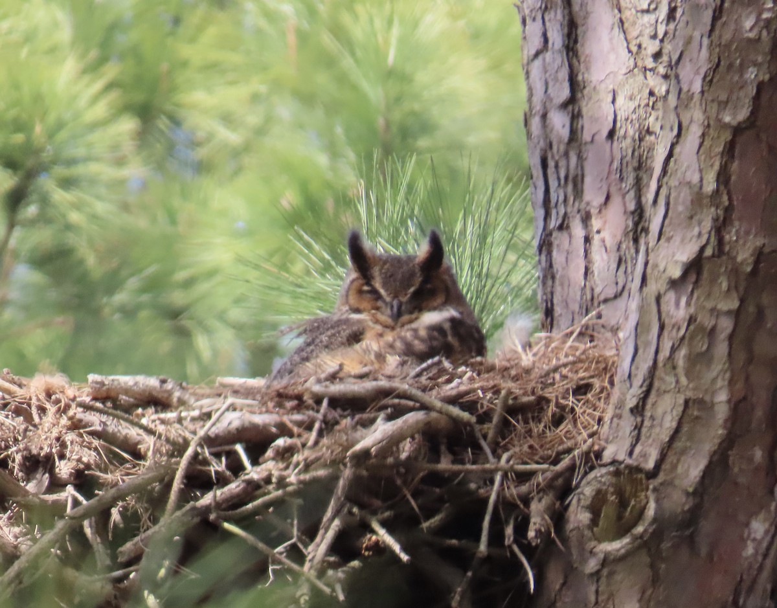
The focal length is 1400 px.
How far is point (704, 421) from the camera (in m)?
1.887
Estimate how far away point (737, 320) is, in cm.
185.6
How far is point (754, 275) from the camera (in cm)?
185.0
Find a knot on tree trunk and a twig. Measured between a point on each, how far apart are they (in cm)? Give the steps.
Knot on tree trunk: at (609, 515), depth: about 193.7 cm
Twig: at (213, 506), depth: about 195.3 cm
Gap in the image plane: about 55.0 cm
Depth gap = 195.3 - 193.7 = 1.6 cm
Distance = sqrt(gap in the image plane^2 + depth gap^2) = sqrt(55.0^2 + 1.6^2) = 55.0 cm
